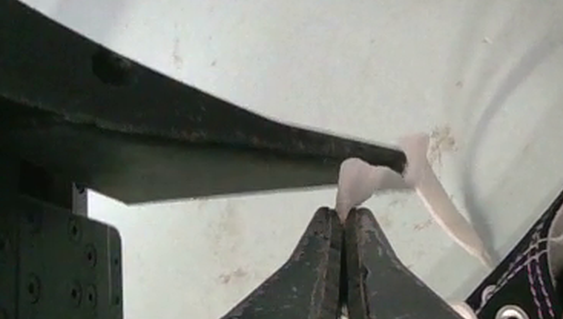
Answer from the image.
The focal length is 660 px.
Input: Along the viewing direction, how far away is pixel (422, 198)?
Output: 24.9 centimetres
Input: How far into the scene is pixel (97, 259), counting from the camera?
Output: 17.1 centimetres
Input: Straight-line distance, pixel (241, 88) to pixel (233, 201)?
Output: 5.6 centimetres
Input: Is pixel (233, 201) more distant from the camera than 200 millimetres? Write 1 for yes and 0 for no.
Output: 1
